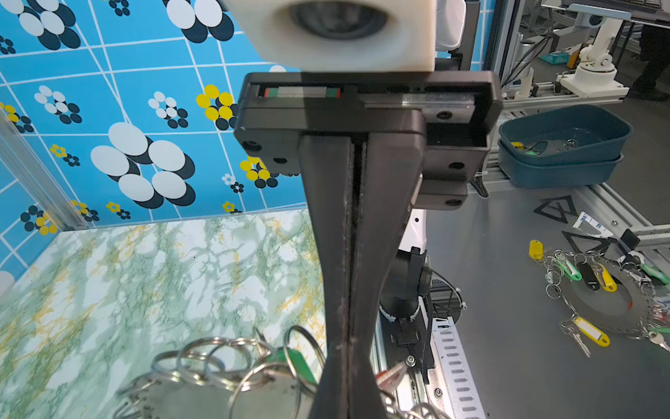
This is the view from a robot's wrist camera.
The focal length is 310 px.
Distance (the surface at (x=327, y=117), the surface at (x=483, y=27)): 61.1 cm.
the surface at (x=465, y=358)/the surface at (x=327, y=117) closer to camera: The surface at (x=327, y=117).
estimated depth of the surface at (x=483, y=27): 55.3 cm.
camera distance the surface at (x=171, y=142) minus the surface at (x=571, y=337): 21.9 cm.
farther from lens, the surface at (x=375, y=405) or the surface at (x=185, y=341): The surface at (x=185, y=341).
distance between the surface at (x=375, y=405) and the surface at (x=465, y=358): 47.2 cm.
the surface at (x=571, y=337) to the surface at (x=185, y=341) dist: 61.2 cm.
